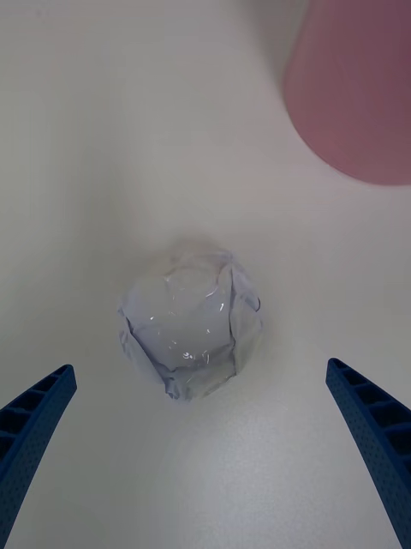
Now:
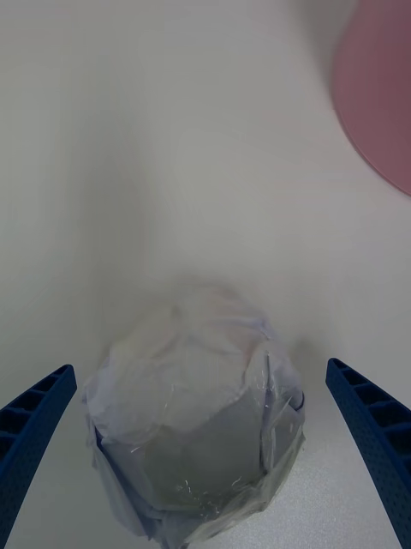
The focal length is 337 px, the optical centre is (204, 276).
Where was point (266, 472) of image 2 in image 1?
[235, 340]
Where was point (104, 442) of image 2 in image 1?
[135, 330]
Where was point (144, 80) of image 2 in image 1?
[140, 97]
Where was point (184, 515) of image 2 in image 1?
[186, 369]
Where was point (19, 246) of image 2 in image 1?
[56, 226]
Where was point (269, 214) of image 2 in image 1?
[240, 193]
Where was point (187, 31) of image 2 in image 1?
[170, 57]
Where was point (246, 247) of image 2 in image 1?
[224, 217]
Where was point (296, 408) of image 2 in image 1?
[255, 310]
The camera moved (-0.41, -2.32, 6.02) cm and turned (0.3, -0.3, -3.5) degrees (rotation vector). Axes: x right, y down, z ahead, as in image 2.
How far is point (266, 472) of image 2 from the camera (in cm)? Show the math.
Match in image 1: (235, 340)
Lens distortion: small
Without the rotation = (235, 340) rotated by (-0.3, 0.3, 3.5) degrees = (233, 344)
Disparity in y = 344 - 472 = -128 px
Pixels from centre = 344 - 276 = 68 px
Depth = (focal length * move down - pixels from centre * move ahead) / disparity = (337 * (-2.32) - 68 * 6.02) / (-128) = (-781.84 - 409.36) / (-128) = -1191.2 / (-128) = 9.3 cm
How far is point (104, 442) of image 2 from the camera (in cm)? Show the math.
Match in image 1: (135, 330)
Lens distortion: small
Without the rotation = (135, 330) rotated by (-0.3, 0.3, 3.5) degrees = (134, 327)
Disparity in y = 327 - 442 = -115 px
Pixels from centre = 327 - 276 = 51 px
Depth = (focal length * move down - pixels from centre * move ahead) / disparity = (337 * (-2.32) - 51 * 6.02) / (-115) = (-781.84 - 307.02) / (-115) = -1088.86 / (-115) = 9.5 cm
